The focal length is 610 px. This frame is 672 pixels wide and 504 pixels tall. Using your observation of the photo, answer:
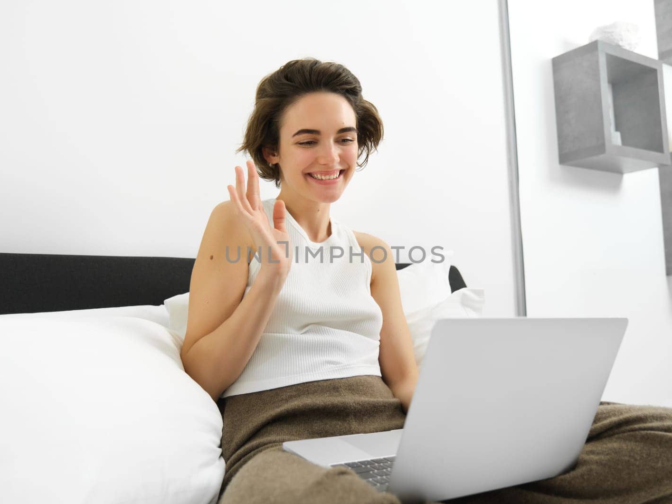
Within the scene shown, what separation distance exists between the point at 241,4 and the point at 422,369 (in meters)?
1.50

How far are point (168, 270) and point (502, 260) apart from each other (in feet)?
4.45

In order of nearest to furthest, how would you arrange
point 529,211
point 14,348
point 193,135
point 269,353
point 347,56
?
point 14,348 < point 269,353 < point 193,135 < point 347,56 < point 529,211

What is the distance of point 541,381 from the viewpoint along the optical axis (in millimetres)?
768

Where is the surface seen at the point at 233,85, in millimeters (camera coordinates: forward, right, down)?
(1777, -300, -486)

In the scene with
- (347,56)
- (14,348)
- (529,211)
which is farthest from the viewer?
(529,211)

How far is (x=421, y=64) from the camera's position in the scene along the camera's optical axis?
86.8 inches

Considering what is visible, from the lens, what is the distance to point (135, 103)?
160 cm

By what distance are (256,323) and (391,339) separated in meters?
0.40

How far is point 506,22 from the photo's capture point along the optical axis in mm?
2453

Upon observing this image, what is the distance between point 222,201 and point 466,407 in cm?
118

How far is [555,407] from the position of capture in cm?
80

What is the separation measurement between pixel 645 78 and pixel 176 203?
1.66 metres

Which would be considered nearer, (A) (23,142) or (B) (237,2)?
(A) (23,142)

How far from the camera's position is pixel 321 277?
4.24 feet

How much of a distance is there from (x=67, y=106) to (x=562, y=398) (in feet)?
4.28

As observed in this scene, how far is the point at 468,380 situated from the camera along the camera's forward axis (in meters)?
0.70

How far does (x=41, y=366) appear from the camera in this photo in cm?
81

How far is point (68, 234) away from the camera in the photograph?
4.86 feet

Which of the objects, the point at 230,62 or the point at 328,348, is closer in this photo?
the point at 328,348

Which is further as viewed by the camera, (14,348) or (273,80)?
(273,80)

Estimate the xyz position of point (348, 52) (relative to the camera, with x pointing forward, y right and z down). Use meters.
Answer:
(2.03, 0.04, -0.66)

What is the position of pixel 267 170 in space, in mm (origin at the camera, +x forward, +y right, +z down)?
(1527, -172, -204)
